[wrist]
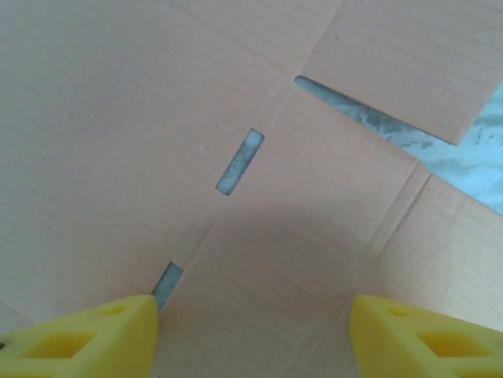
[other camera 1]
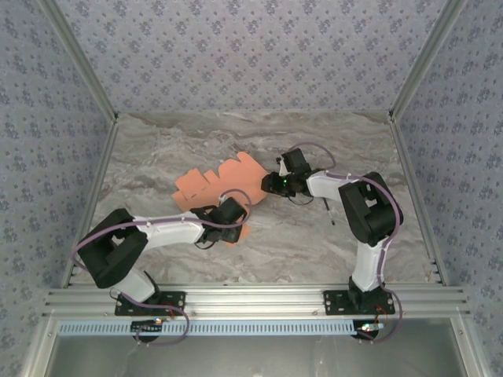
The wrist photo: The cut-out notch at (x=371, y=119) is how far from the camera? Roughly 9.3cm
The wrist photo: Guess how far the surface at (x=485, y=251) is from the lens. Roughly 9.2cm
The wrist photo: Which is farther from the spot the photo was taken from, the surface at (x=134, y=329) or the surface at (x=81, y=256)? The surface at (x=81, y=256)
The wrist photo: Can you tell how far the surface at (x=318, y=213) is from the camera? Roughly 9.4cm
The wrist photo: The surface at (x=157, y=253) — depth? Roughly 9.6cm
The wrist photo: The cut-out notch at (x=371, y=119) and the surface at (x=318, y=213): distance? Roughly 3.1cm
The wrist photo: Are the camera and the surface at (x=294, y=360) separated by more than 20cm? Nope
